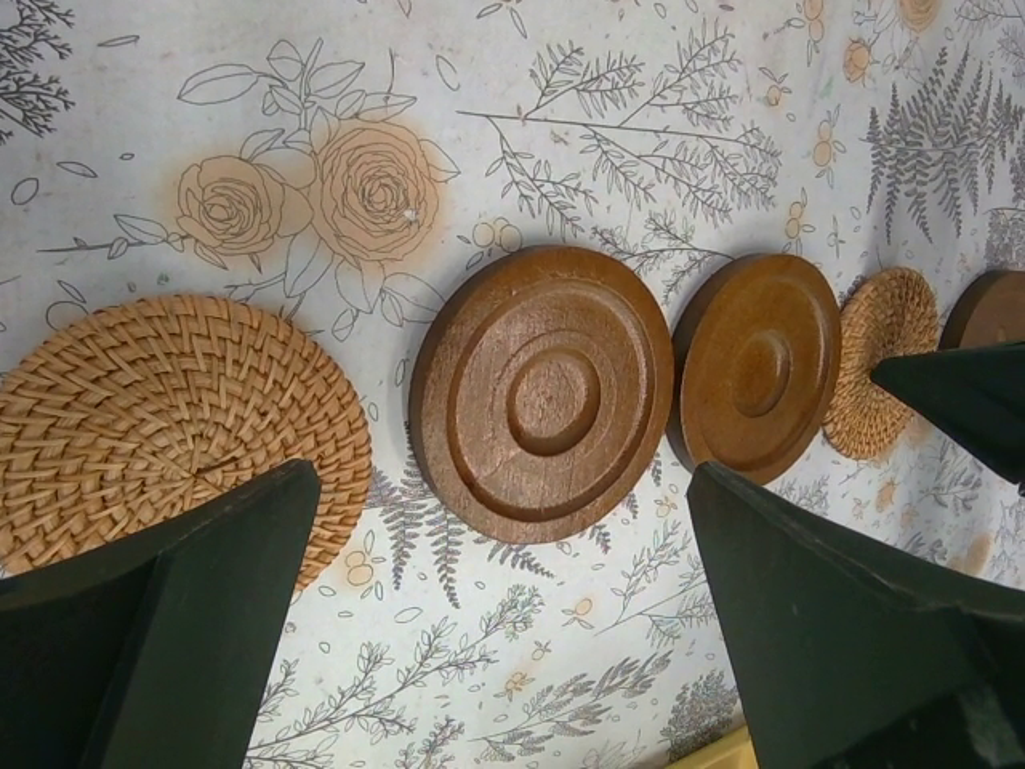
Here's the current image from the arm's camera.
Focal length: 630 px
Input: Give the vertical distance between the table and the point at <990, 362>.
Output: 5.9cm
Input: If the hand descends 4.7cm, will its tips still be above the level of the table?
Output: yes
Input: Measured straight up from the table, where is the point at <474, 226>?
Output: 0.0cm
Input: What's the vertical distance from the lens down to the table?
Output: 18.8cm
